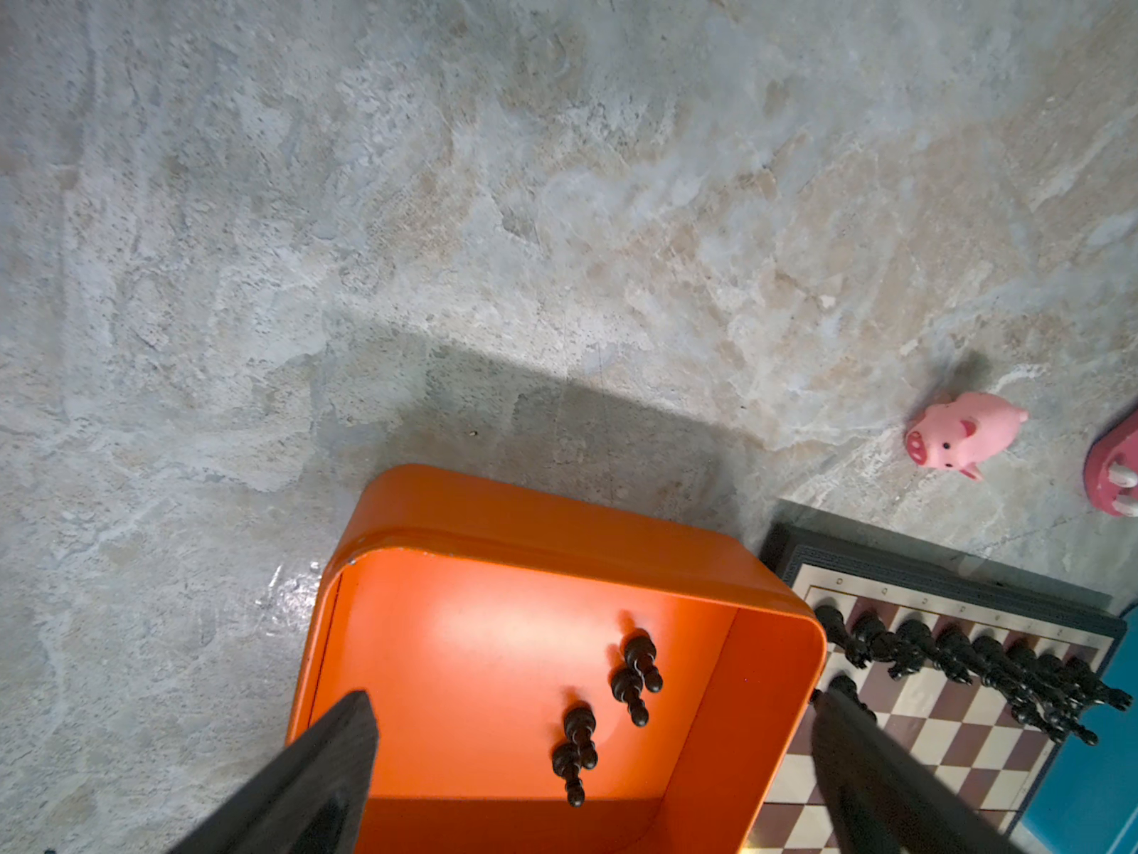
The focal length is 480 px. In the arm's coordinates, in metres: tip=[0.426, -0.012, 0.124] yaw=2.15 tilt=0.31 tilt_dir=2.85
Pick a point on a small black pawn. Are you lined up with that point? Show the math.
Small black pawn: pixel (637, 653)
Where the gripper would land: (544, 567)
Gap right in the image ≈ 0.050 m
Gap up in the image ≈ -0.076 m
Image right, in the arm's axes = (cos(yaw), sin(yaw)) = (cos(2.15), sin(2.15)) = (-0.547, 0.837)
Image up, in the arm's axes = (-sin(yaw), cos(yaw)) = (-0.837, -0.547)
Move = gap right × image right + gap up × image up = 0.050 × (-0.547, 0.837) + (-0.076) × (-0.837, -0.547) = (0.036, 0.083) m
Goal = tip + move = (0.426, -0.012) + (0.036, 0.083) = (0.462, 0.071) m
Length of the move = √(0.036² + 0.083²) = 0.090 m
Lined up (within 0.02 m)? 0.090 ≥ 0.02, so no
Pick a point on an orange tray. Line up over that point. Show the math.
Orange tray: pixel (486, 591)
Where the gripper would land: (544, 567)
Gap right in the image ≈ -0.017 m
Gap up in the image ≈ -0.038 m
Image right, in the arm's axes = (cos(yaw), sin(yaw)) = (cos(2.15), sin(2.15)) = (-0.547, 0.837)
Image up, in the arm's axes = (-sin(yaw), cos(yaw)) = (-0.837, -0.547)
Move = gap right × image right + gap up × image up = -0.017 × (-0.547, 0.837) + (-0.038) × (-0.837, -0.547) = (0.041, 0.007) m
Goal = tip + move = (0.426, -0.012) + (0.041, 0.007) = (0.467, -0.005) m
Length of the move = √(0.041² + 0.007²) = 0.042 m
Lined up to begin with (within 0.02 m)? 0.042 ≥ 0.02, so no
